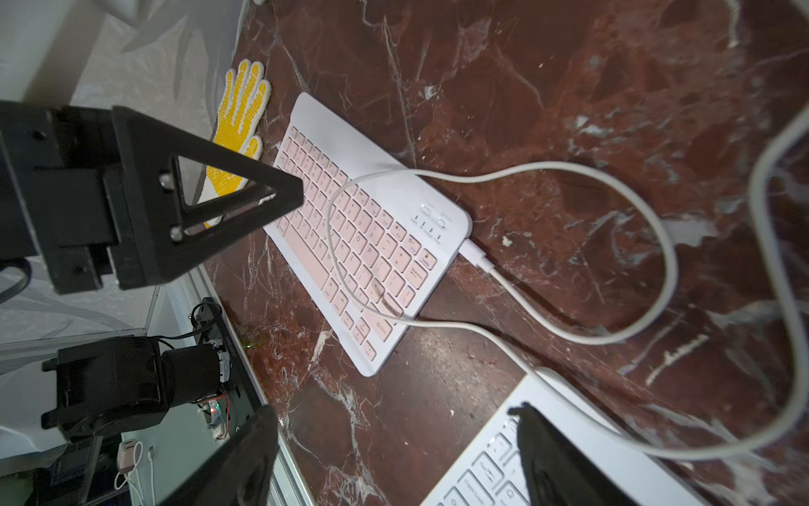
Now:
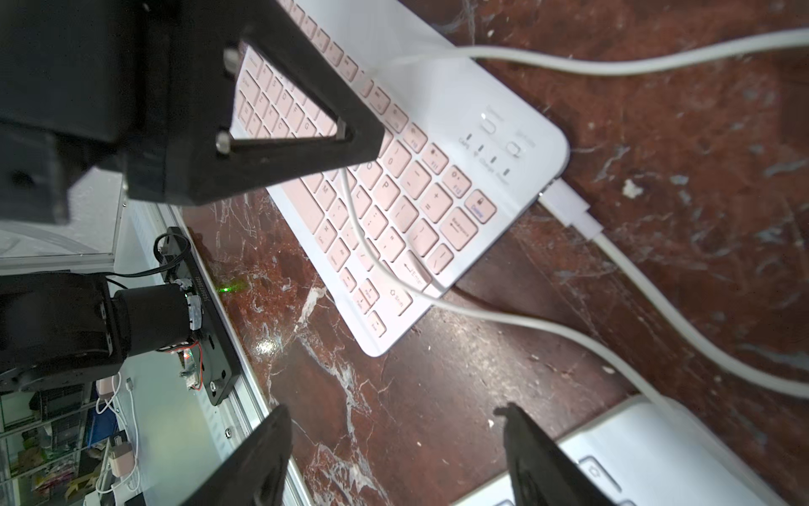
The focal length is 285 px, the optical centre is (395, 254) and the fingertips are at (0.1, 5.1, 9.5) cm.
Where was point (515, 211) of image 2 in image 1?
[447, 260]
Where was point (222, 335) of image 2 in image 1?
[247, 383]
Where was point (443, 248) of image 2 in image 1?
[408, 289]
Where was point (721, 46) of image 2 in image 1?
[531, 165]
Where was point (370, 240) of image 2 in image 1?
[361, 289]
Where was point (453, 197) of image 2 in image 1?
[411, 254]
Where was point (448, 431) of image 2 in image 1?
[425, 426]
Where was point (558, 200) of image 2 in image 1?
[468, 251]
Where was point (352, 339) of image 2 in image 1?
[353, 367]
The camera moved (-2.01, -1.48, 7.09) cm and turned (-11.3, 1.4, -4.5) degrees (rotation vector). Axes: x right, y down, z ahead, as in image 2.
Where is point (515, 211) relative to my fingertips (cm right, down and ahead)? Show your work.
Match in image 1: (447, 260)
Lens distortion: small
Corrected for the turn = (447, 260) rotated by (11.3, -1.4, 4.5) degrees = (442, 207)
Parallax in x = 442 - 515 = -73 px
Pixels from centre = 442 - 395 = 47 px
Depth = (focal length × move right - pixels from centre × move ahead) / parallax = (285 × (-2.01) - 47 × 7.09) / (-73) = (-572.85 - 333.23) / (-73) = -906.08 / (-73) = 12.4 cm
Right of the camera ≈ 5.3 cm
Down from the camera ≈ -1.7 cm
From the fingertips = (right, down, depth) - fingertips = (5.3, -1.7, 12.4) - (0.1, 5.1, 9.5) = (5.2, -6.8, 2.9) cm
Between the fingers? no
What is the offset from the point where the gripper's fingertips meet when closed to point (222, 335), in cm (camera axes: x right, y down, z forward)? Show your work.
Match in image 1: (247, 383)
Lens distortion: small, but non-square pixels can throw off triangulation
Depth ≈ 29.3 cm
Right of the camera ≈ -17.8 cm
Down from the camera ≈ 7.7 cm
From the fingertips = (right, down, depth) - fingertips = (-17.8, 7.7, 29.3) - (0.1, 5.1, 9.5) = (-17.9, 2.6, 19.8) cm
Between the fingers? no
